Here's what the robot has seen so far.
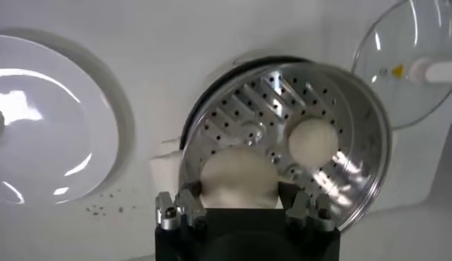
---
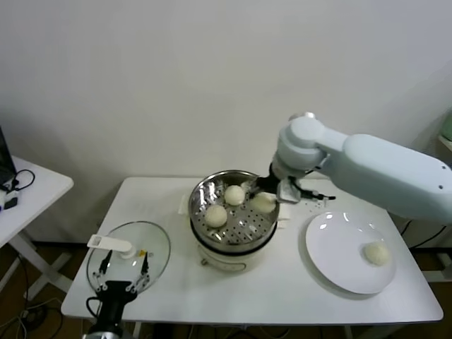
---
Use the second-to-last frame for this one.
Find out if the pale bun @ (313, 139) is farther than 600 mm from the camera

No.

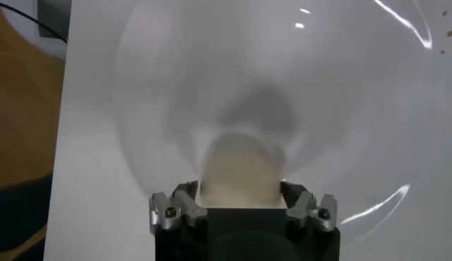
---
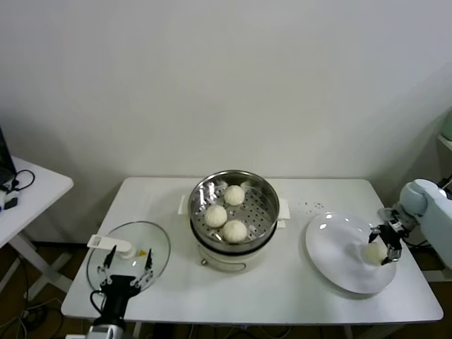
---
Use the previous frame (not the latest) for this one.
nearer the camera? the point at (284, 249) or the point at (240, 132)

The point at (284, 249).

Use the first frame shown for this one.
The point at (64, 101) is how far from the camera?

424 mm.

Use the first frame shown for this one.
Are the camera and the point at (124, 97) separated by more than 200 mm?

Yes.

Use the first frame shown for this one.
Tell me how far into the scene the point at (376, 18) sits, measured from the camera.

475 mm.

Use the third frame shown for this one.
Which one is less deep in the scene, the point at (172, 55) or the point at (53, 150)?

The point at (172, 55).

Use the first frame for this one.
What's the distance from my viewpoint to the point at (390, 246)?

558 mm.

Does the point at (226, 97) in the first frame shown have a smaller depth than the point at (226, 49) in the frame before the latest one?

No.

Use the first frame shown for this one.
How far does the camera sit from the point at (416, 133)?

591 mm.

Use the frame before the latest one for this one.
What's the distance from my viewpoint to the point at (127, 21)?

252 mm.

